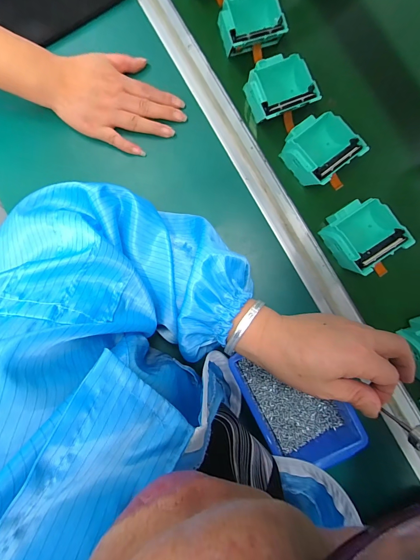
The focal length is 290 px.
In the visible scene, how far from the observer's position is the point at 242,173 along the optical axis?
0.382 m

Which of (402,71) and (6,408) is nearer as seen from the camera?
(6,408)

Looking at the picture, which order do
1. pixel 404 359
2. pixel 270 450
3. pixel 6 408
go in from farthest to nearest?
pixel 270 450
pixel 404 359
pixel 6 408

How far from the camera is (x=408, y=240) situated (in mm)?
335

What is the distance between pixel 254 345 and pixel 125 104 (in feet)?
1.112

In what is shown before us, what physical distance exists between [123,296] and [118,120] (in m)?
0.256

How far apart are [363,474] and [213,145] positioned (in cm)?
46.2

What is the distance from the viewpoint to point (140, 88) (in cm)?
37.7

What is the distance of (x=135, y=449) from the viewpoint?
168 mm

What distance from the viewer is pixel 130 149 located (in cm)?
38.5

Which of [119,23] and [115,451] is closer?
[115,451]

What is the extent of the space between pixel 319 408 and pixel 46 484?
0.301 m

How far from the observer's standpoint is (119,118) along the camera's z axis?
0.375m

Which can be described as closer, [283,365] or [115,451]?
[115,451]

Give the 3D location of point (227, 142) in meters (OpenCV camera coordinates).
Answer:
(0.023, -0.182, 0.386)

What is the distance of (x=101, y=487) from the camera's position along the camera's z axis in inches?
6.09

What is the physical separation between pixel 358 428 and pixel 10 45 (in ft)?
1.889

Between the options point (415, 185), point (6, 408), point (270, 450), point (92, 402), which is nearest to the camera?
point (6, 408)

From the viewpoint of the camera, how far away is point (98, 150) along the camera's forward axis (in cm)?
38.7

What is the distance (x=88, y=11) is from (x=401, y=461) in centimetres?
71.8

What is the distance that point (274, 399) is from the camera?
0.347 m

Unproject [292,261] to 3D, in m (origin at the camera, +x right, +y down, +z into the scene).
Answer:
(0.106, -0.024, 0.371)

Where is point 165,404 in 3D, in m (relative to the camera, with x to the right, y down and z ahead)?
(-0.028, 0.077, 0.182)
